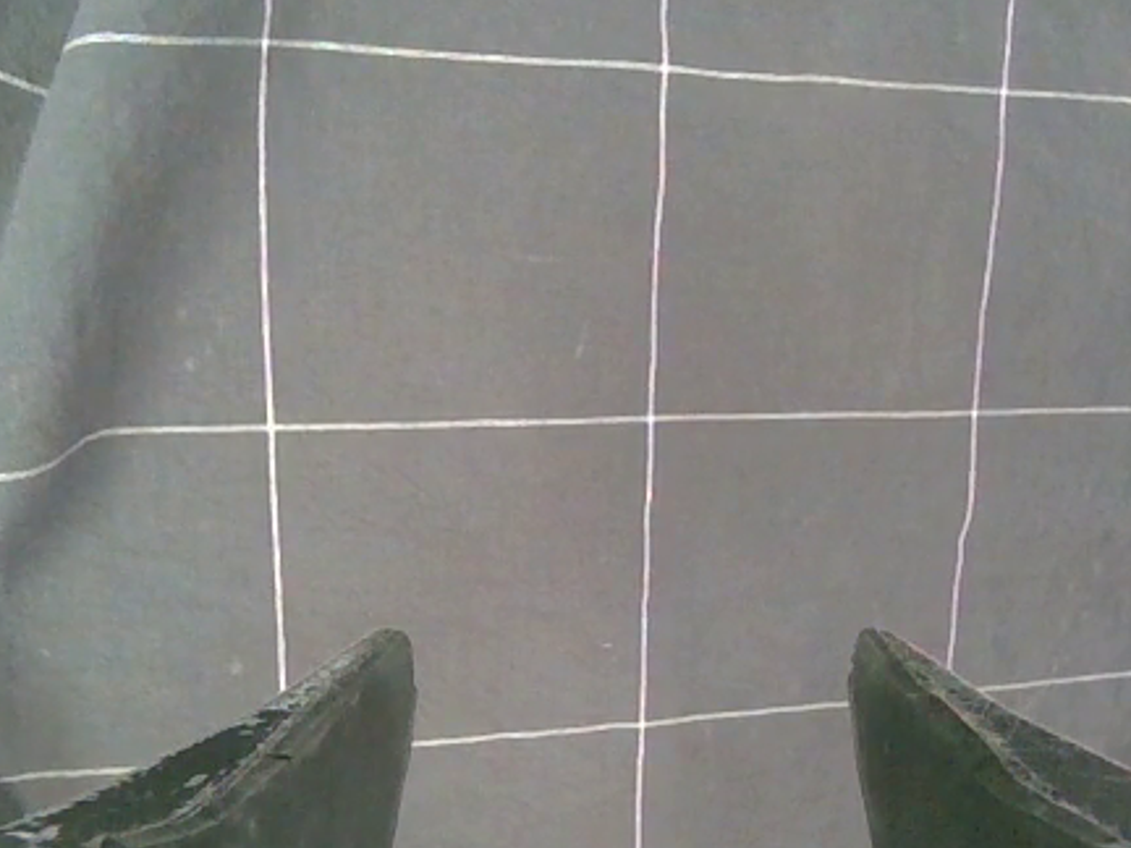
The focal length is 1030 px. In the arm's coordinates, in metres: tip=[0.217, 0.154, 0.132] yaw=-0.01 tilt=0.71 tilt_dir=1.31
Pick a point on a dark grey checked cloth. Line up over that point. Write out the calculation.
Dark grey checked cloth: at (629, 304)
Where the gripper would land: (527, 502)
Error right in the image ≈ 0.026 m
Error up in the image ≈ 0.050 m
Image right, in the arm's axes = (cos(yaw), sin(yaw)) = (cos(-0.01), sin(-0.01)) = (1.000, -0.010)
Image up, in the arm's axes = (-sin(yaw), cos(yaw)) = (0.010, 1.000)
Move = error right × image right + error up × image up = 0.026 × (1.000, -0.010) + 0.050 × (0.010, 1.000) = (0.026, 0.050) m
New position = tip + move = (0.217, 0.154) + (0.026, 0.050) = (0.243, 0.204) m
Distance to move = √(0.026² + 0.050²) = 0.056 m
Lined up before the move (within 0.02 m)? 0.056 ≥ 0.02, so no
